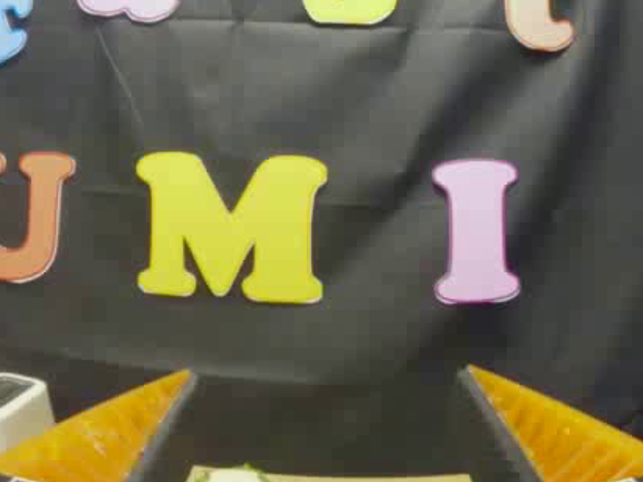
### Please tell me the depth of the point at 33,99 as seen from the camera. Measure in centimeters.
approx. 89.9 cm

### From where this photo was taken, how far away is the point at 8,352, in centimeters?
approx. 91.1 cm

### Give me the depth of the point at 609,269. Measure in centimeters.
approx. 94.2 cm

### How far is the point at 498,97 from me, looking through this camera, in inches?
approx. 37.1 in

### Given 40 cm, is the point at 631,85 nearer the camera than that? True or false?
false

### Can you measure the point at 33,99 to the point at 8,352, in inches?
approx. 24.3 in

